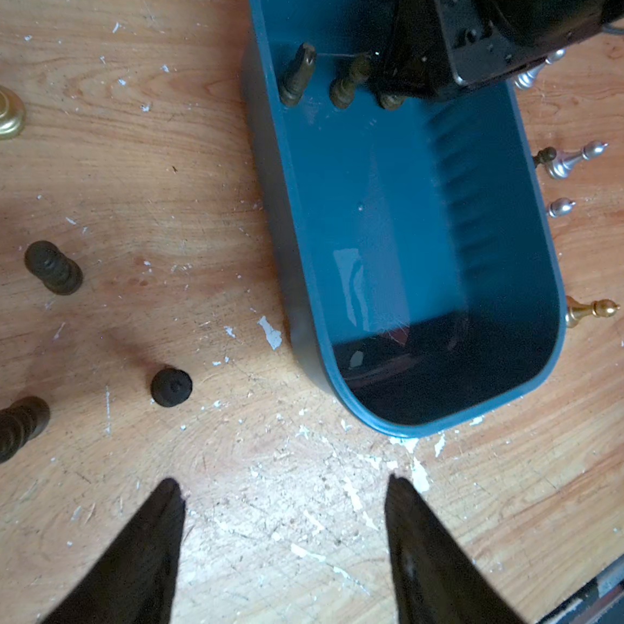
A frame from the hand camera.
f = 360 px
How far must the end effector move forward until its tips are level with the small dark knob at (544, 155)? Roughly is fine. Approx. 25cm.
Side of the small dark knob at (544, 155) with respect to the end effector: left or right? Confirmed: right.
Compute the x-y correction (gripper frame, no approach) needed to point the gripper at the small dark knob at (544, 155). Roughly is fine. Move 22cm right and 5cm up.
